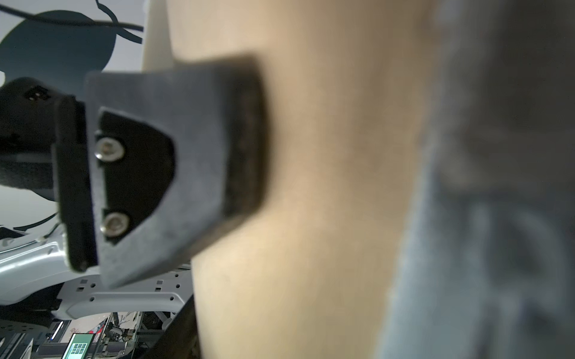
Q1. What is the distance between the camera and the spot at [67, 79]?
[A] 248 mm [B] 420 mm [C] 712 mm
A1. [B] 420 mm

Q2. What is the distance between the camera and the spot at [140, 21]?
[A] 196 mm [B] 417 mm
A2. [B] 417 mm

Q3. What is the distance between the camera and the spot at [182, 325]?
[A] 122 mm [B] 37 mm [C] 67 mm
A3. [C] 67 mm

